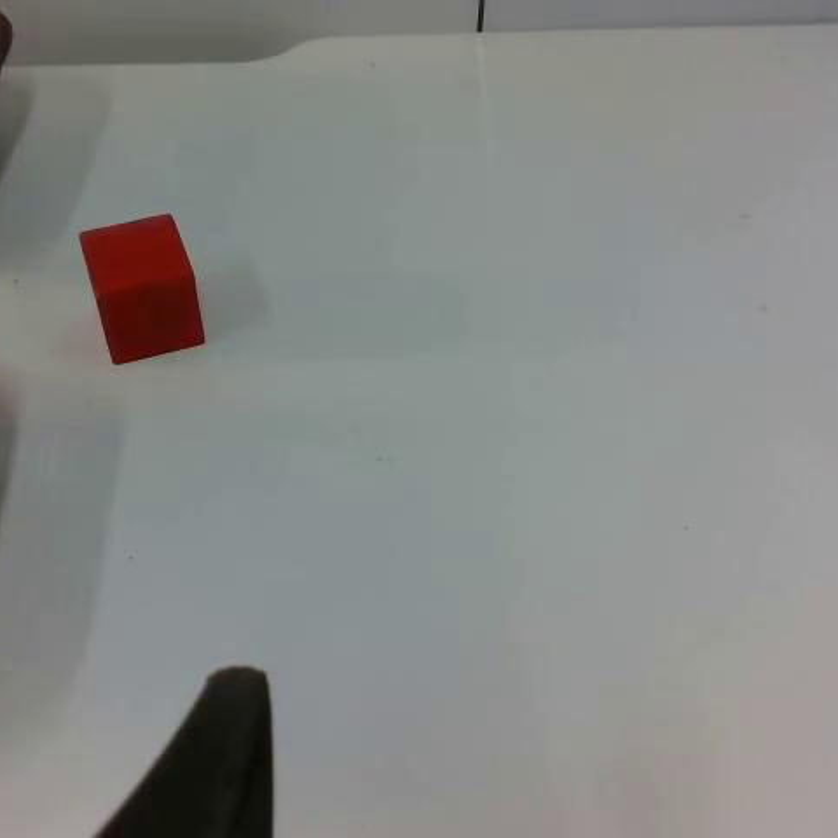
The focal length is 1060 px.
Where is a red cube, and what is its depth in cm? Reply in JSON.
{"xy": [140, 288], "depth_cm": 51.1}
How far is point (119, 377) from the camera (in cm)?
53.8
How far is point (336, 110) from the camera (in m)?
0.681
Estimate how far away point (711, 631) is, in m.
0.433
